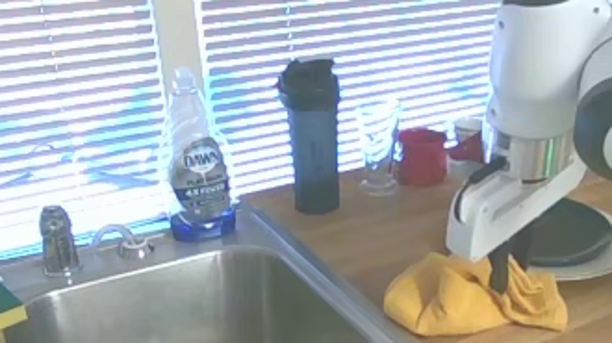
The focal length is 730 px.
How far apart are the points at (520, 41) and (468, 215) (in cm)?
17.0
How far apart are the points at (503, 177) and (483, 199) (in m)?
0.040
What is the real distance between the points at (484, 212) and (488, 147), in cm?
6.7
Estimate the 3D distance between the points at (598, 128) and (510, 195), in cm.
16.0
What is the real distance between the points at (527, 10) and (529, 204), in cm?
22.0
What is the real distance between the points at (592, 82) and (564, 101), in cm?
5.4
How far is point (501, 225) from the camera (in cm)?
74.5
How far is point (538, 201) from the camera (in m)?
0.779
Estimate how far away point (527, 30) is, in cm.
62.8
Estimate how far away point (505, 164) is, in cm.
71.4
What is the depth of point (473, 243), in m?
0.723
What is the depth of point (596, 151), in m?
0.591
